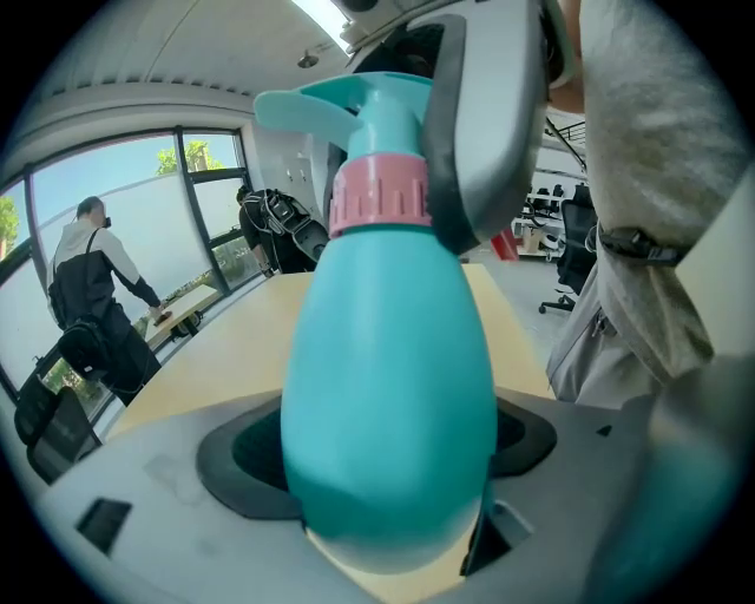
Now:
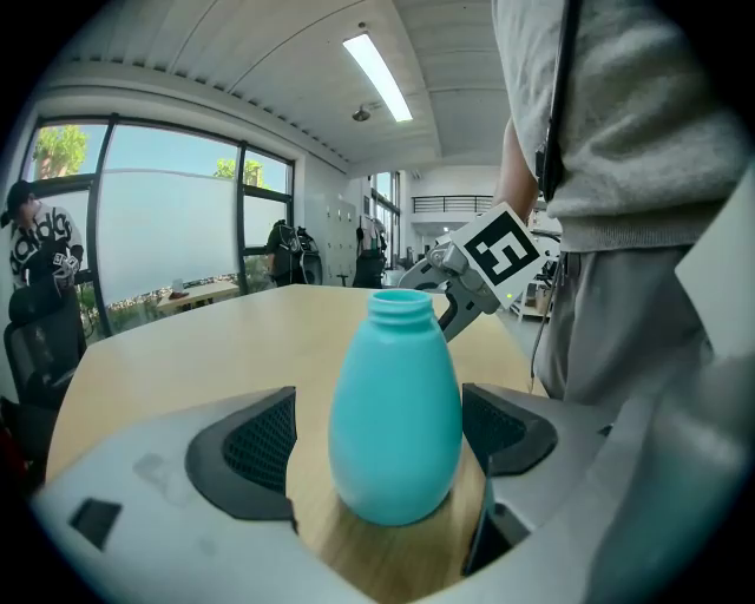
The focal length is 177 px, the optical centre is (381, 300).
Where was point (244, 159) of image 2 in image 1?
[184, 145]
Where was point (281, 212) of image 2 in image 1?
[239, 188]
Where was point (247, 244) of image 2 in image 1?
[211, 235]
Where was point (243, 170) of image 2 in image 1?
[186, 157]
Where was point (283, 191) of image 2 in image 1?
[235, 165]
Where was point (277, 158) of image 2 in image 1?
[220, 131]
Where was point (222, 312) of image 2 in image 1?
[212, 342]
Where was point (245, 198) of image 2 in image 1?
[196, 187]
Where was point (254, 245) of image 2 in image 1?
[220, 234]
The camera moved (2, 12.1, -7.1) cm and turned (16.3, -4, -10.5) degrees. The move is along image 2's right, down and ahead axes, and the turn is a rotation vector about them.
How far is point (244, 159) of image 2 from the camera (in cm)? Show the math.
Same point in image 1: (184, 145)
Lens distortion: too large to triangulate
Depth by eye: about 169.8 cm
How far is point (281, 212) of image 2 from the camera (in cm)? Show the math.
Same point in image 1: (239, 188)
Lens distortion: too large to triangulate
Depth by eye: about 246.7 cm
